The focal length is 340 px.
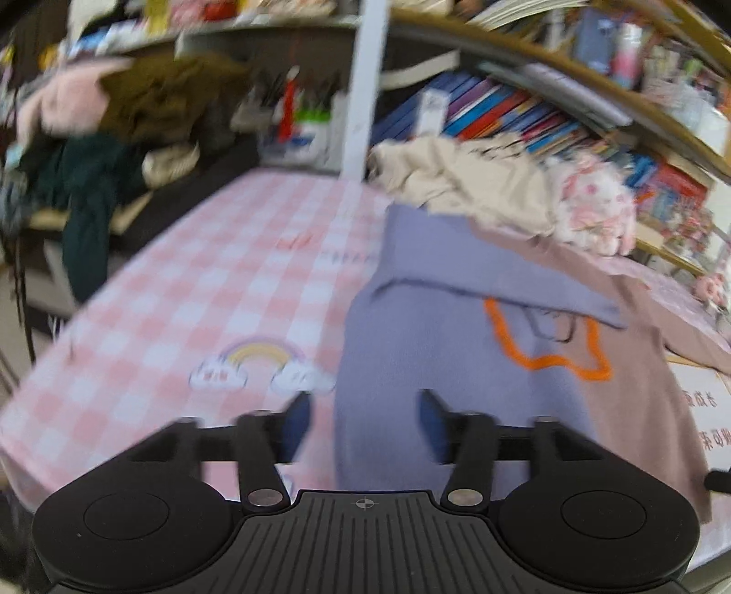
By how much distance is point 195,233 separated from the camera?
1.191 feet

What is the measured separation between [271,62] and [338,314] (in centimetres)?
74.9

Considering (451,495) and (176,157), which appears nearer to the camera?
(451,495)

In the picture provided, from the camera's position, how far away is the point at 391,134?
56.9 cm

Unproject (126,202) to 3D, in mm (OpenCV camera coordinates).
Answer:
(-334, -157, 370)

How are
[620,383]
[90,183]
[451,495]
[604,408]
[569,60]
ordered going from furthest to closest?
1. [569,60]
2. [90,183]
3. [620,383]
4. [604,408]
5. [451,495]

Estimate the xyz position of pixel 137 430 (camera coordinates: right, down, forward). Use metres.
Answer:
(-0.146, 0.073, 0.173)

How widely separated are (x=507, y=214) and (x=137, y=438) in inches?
21.62

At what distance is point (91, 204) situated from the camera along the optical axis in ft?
1.039

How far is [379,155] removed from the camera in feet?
1.591

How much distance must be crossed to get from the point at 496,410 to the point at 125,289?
340mm

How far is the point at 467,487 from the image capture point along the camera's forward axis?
0.063m

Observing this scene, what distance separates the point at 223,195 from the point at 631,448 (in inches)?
22.66

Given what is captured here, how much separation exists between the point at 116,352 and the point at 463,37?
684mm

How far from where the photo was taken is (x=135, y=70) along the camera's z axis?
0.354m

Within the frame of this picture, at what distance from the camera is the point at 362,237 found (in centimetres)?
40.0

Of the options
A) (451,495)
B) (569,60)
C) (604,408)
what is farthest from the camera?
(569,60)

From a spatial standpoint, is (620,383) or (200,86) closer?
(620,383)

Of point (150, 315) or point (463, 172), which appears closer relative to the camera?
point (150, 315)

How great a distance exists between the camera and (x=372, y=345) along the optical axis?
253 mm

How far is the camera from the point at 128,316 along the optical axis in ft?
0.806

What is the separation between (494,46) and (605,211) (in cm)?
35.5

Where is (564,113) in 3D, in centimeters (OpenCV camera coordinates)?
(37.4, -38.1, 48.1)
